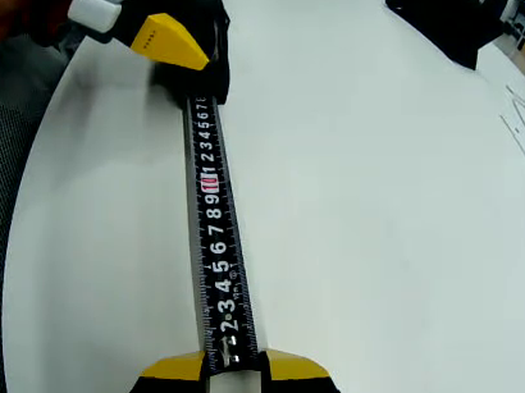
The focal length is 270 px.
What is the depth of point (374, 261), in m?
0.144
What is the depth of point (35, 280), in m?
0.142
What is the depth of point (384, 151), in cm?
17.9
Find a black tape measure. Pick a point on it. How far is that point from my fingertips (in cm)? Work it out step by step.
Where the fingertips would meet: at (235, 348), depth ≈ 12.5 cm
Black tape measure: at (232, 351), depth ≈ 11.4 cm
Forward = object depth − fingertip depth = 11.4 − 12.5 = -1.1 cm
Right of the fingertips ≈ -0.2 cm
Down from the fingertips ≈ -0.4 cm
Distance = √(forward² + right² + down²) = √((-1.1)² + (-0.2)² + (-0.4)²) = 1.2 cm
